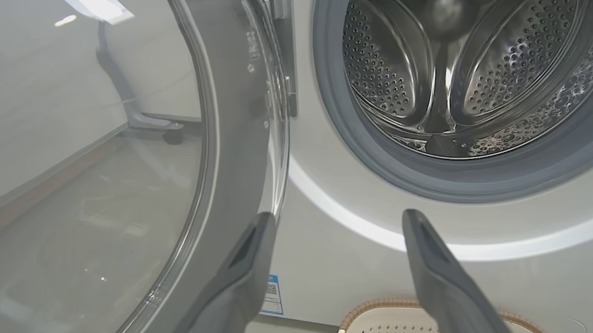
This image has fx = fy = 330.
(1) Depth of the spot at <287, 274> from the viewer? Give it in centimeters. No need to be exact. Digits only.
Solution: 45
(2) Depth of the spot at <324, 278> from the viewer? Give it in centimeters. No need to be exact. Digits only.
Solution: 43
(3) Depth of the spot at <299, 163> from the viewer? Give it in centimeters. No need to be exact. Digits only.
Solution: 35
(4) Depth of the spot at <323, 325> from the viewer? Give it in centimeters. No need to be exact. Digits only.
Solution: 49
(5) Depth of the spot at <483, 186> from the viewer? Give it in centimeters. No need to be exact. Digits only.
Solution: 31
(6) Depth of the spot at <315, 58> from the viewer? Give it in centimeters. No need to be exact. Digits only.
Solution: 28
